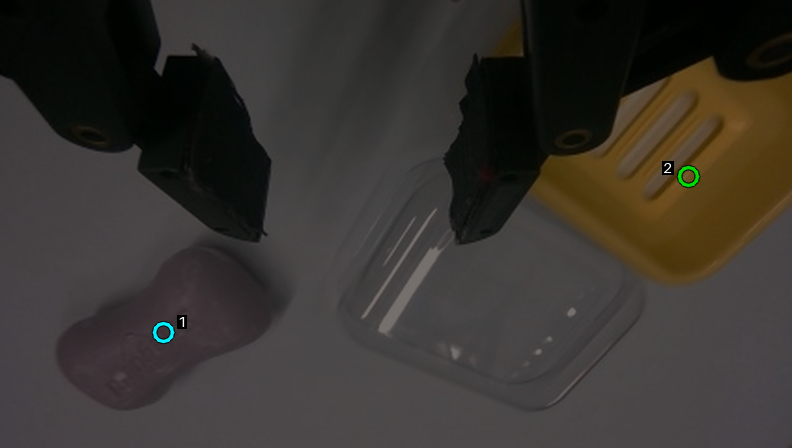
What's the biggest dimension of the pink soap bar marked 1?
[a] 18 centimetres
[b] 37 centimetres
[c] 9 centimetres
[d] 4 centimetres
c
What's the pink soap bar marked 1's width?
4 centimetres
